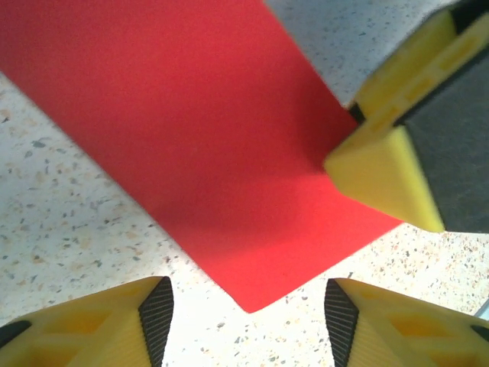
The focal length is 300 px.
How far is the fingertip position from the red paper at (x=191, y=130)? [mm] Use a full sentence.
Distance from the claw tips to the red paper at (x=191, y=130) is estimated at 71 millimetres.
